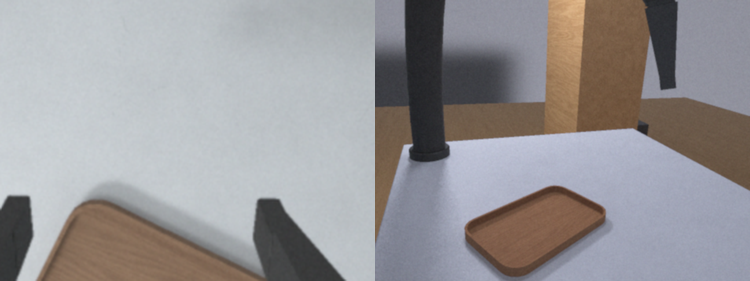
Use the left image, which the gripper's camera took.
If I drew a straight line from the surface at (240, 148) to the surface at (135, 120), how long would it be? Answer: 8.9 cm
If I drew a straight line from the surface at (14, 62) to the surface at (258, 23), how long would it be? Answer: 19.4 cm
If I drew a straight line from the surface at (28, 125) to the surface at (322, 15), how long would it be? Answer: 24.7 cm
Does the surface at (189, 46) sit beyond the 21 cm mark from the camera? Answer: yes
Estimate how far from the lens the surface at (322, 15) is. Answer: 39.9 cm
